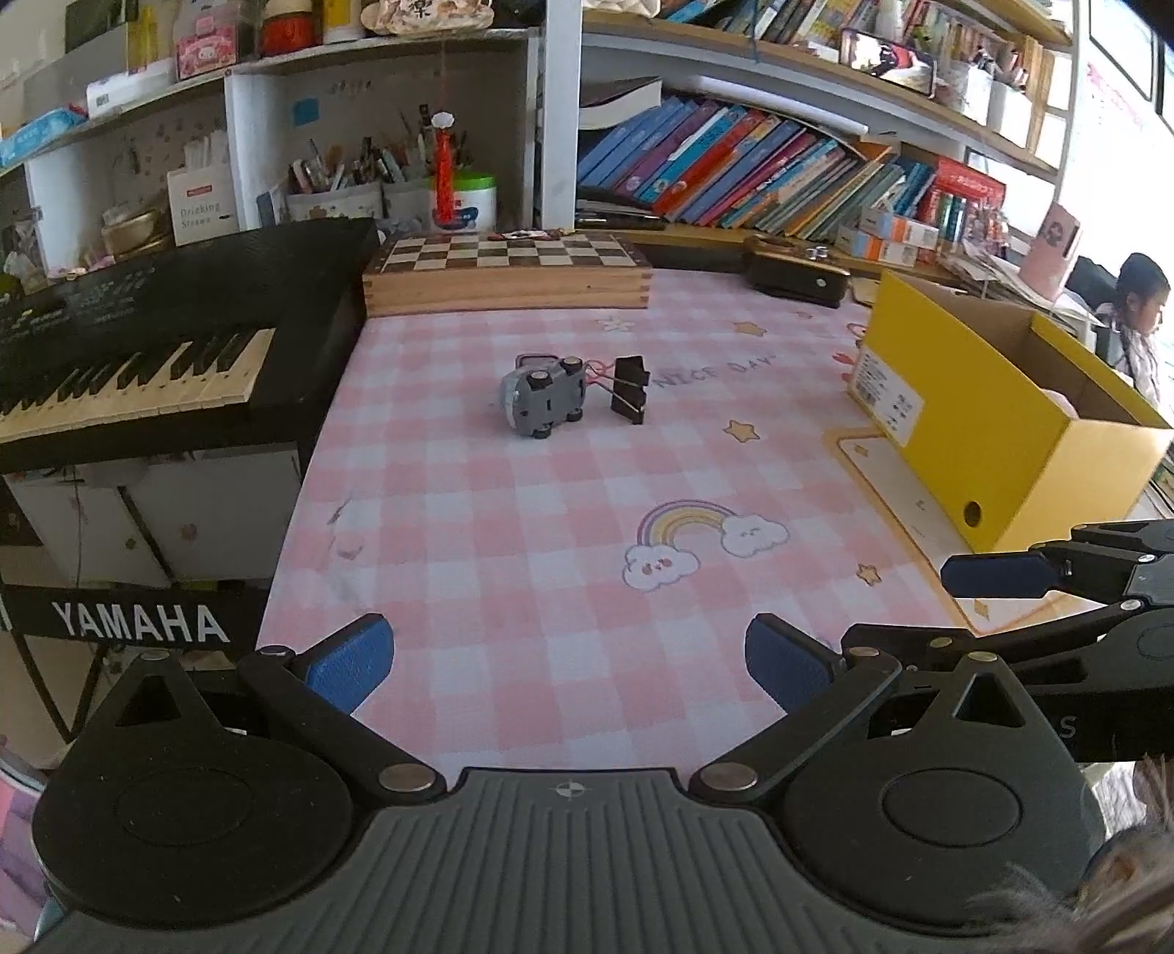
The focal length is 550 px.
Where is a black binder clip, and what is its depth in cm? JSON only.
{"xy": [629, 390], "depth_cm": 36.8}
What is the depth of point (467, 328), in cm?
48.7
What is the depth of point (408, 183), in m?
0.690
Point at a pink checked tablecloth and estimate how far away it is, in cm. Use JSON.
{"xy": [588, 514], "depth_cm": 30.6}
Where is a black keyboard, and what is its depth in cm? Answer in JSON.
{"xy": [147, 353], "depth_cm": 41.7}
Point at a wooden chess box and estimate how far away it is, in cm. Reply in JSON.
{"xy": [507, 276], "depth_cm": 50.1}
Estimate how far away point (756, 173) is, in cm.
66.2
